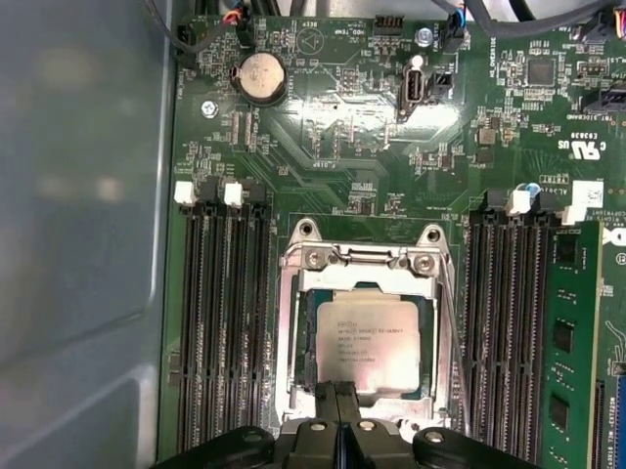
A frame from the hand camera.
**Tell me the distance from the viewpoint to the green memory stick. (Unit: inches)**
It's 5.8 inches away.

**Tell me the width of the cpu in the real world. (Unit: inches)**
1.7 inches, roughly.

**Find the distance between the cpu at column 368, row 341 and the open motherboard socket at column 293, row 322. (Unit: inches)**
My estimate is 1.3 inches.

**What distance separates the open motherboard socket from the camera in inches?**
Approximately 6.7 inches.

